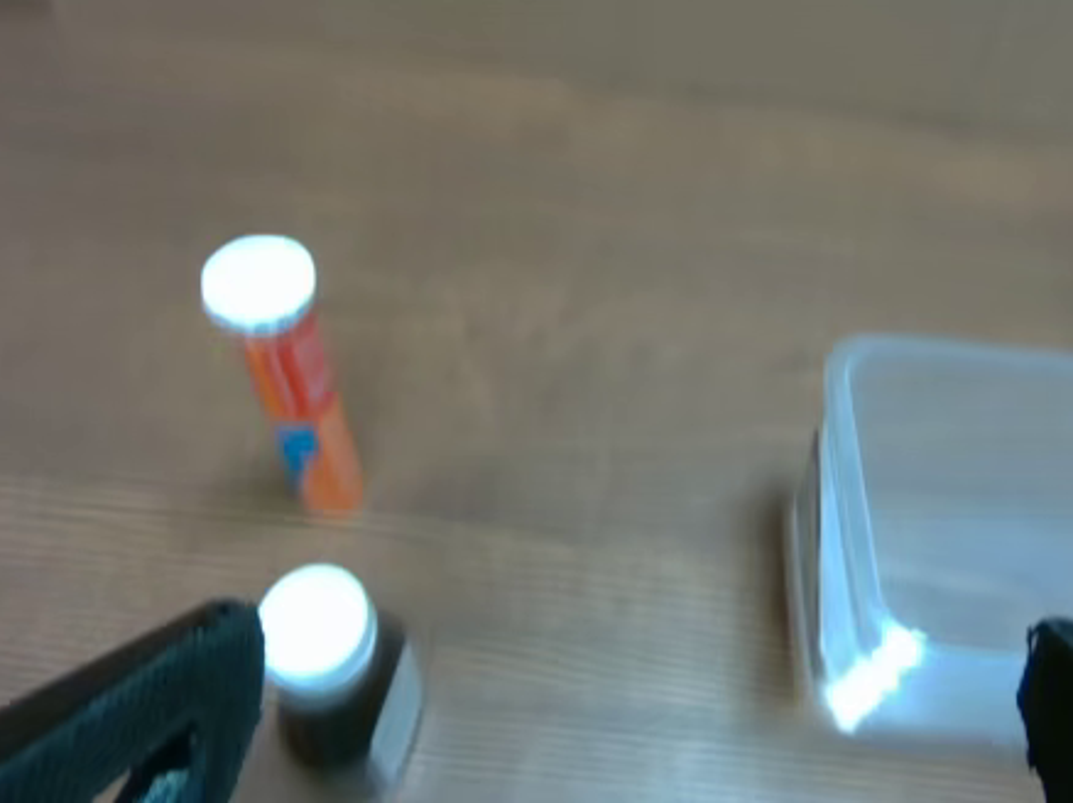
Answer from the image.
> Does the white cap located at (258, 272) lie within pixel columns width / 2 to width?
no
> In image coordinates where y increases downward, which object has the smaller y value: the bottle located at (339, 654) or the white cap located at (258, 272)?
the white cap
